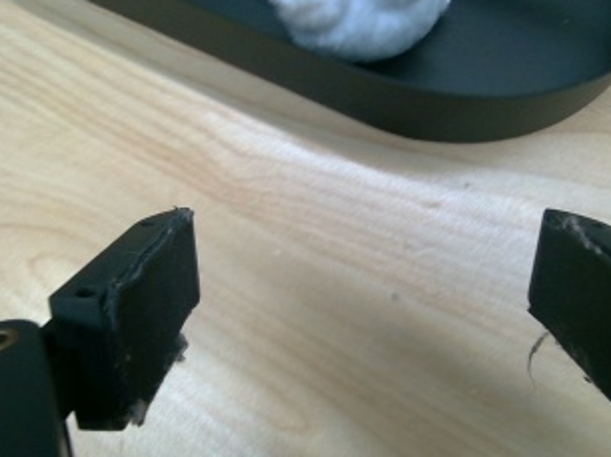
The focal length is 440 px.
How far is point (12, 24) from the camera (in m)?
0.168
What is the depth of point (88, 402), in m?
0.067
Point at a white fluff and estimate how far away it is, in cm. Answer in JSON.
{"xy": [360, 8], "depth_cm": 12.3}
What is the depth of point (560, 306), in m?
0.087
